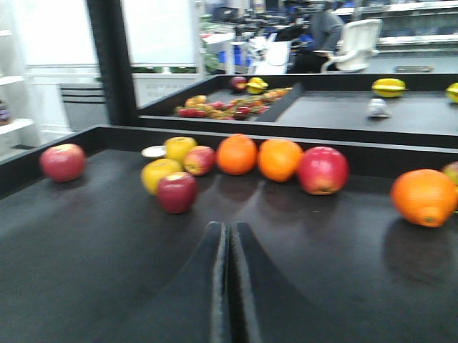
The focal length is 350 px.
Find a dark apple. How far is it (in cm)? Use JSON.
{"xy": [177, 191], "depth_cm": 65.8}
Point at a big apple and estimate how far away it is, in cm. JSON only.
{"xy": [322, 169], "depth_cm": 67.5}
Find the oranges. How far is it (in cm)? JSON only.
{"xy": [237, 153], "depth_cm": 79.6}
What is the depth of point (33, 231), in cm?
66.3
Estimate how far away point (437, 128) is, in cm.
100.9
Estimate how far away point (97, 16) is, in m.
0.96
